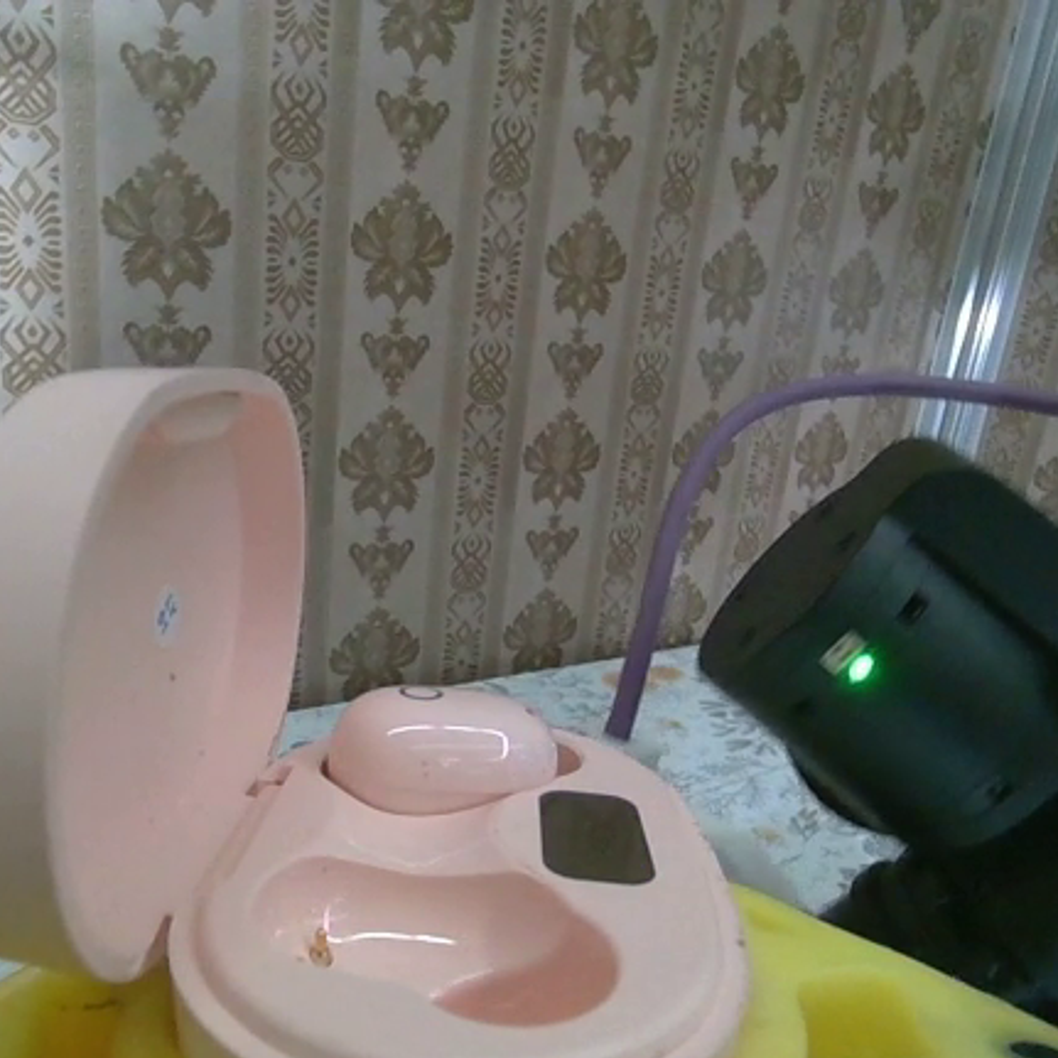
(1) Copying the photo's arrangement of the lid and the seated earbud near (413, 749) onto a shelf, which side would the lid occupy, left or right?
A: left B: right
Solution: A
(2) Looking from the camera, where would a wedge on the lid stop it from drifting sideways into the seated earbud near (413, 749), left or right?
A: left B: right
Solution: B
